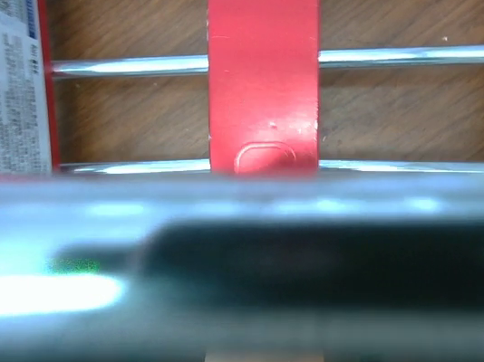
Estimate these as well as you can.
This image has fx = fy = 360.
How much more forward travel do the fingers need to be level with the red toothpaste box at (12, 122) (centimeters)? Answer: About 4.2 centimeters.
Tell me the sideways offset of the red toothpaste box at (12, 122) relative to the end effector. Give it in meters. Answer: 0.110 meters left, more or less.
